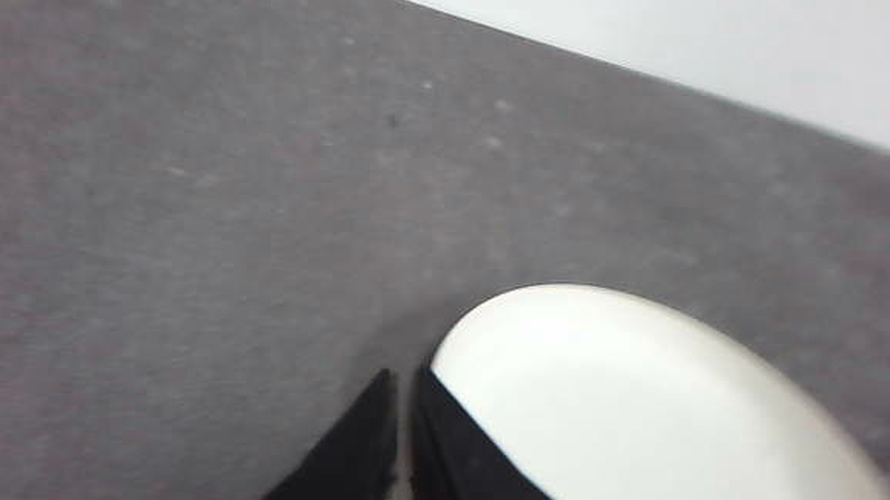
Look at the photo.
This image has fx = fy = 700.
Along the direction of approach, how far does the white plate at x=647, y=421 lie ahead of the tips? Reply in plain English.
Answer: Along the tool axis, the white plate at x=647, y=421 sits beyond the tool tip by 6.5 inches.
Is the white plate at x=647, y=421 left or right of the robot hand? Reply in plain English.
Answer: For alignment with the white plate at x=647, y=421, the direction of travel is right.
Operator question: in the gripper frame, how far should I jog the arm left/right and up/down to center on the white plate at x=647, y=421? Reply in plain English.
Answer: To line the gripper up with the white plate at x=647, y=421 in its own frame, it should move 4.3 inches right and 5.0 inches down.
